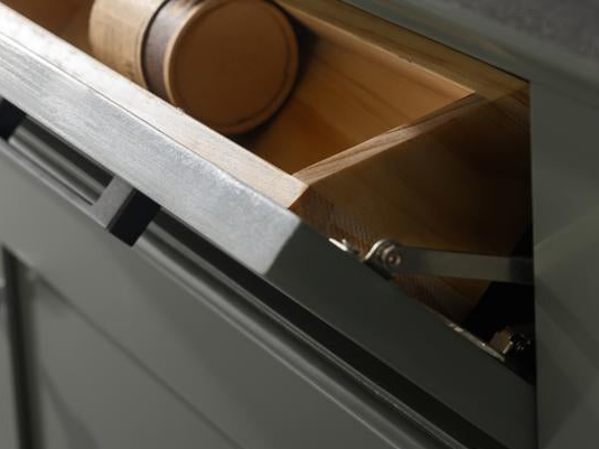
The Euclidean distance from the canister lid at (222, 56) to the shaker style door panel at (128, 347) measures 16.2 centimeters.
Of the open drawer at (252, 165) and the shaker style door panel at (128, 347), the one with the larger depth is the shaker style door panel.
